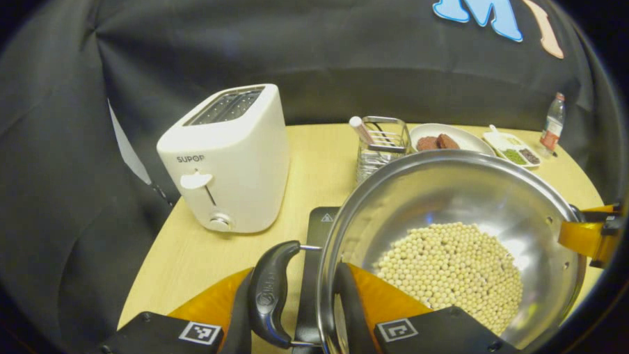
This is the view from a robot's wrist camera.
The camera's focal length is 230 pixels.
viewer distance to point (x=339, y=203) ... 37.0 cm
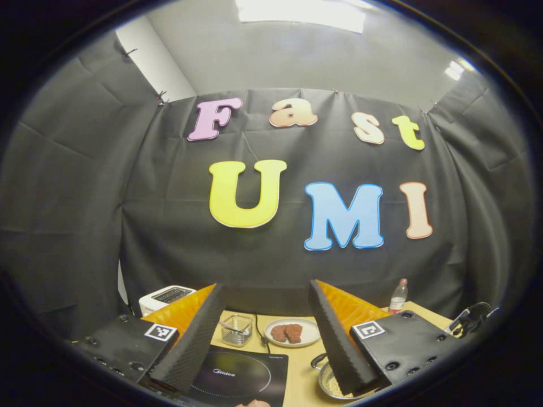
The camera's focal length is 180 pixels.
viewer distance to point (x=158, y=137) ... 95.8 cm
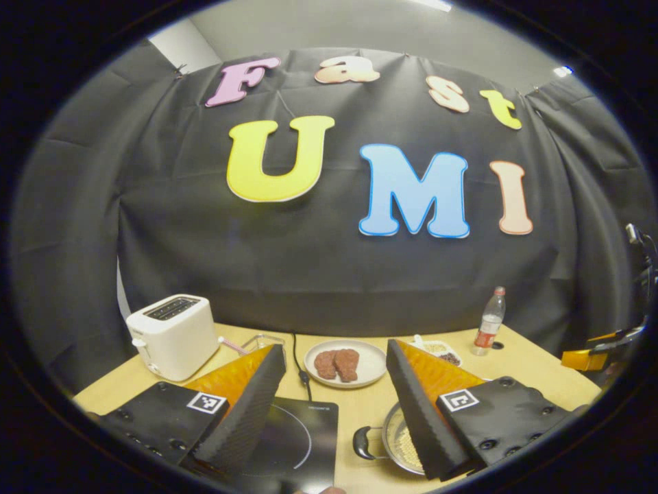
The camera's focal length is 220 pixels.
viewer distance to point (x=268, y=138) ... 64.2 cm
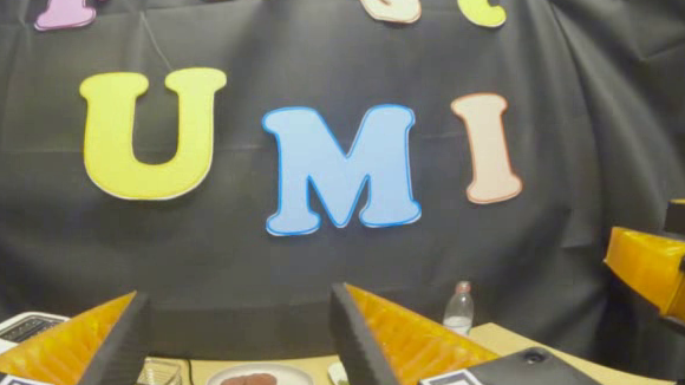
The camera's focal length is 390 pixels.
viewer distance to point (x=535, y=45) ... 107.0 cm
